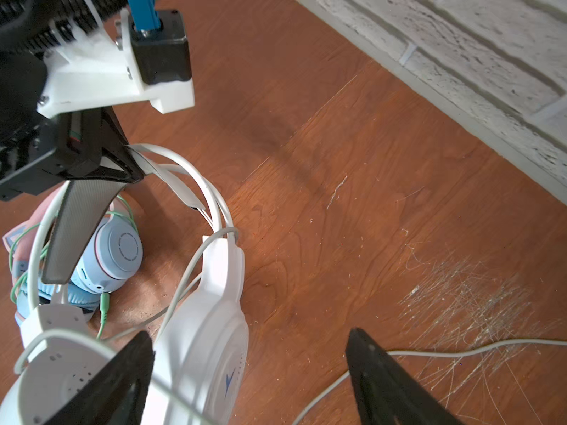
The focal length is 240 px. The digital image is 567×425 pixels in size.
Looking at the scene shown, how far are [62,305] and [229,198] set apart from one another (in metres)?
0.211

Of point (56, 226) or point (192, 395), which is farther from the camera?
point (56, 226)

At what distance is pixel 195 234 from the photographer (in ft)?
1.062

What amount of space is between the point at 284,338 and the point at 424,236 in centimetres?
21.3

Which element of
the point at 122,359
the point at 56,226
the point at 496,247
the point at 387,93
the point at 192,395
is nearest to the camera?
the point at 122,359

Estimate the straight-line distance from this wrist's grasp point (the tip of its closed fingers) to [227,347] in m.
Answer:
0.051

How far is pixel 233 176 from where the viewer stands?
342mm

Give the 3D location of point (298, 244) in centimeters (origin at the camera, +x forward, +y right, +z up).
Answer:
(32.4, 1.7, -4.0)

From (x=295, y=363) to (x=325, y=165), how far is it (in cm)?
24.1

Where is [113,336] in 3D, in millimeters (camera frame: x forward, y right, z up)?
(293, -228, -156)

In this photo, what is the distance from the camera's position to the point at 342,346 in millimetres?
301

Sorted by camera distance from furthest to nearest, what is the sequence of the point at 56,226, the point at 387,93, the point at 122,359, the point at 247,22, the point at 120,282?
the point at 247,22 > the point at 387,93 > the point at 120,282 > the point at 56,226 > the point at 122,359

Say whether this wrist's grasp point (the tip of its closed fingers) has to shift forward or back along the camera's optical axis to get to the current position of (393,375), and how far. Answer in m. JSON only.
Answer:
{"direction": "back", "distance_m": 0.018}

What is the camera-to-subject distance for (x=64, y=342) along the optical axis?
0.160m

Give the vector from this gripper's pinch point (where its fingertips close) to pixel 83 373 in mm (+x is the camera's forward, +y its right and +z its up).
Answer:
(60, -129, -61)

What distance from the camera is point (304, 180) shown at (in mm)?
343

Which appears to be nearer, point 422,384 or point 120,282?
point 120,282

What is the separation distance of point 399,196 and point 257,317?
23.8cm

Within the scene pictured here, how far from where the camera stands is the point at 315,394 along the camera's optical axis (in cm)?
29.0

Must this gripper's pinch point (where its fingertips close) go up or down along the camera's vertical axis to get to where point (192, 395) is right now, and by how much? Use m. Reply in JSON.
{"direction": "down", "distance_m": 0.036}

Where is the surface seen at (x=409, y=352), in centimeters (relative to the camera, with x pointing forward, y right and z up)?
(30.2, 14.1, -15.1)

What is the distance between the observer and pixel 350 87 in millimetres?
373

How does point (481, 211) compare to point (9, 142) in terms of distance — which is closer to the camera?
point (9, 142)

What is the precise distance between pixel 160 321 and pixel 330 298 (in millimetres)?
222

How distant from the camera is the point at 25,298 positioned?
226 millimetres

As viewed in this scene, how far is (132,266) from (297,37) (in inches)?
16.03

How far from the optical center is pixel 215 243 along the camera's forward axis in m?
0.160
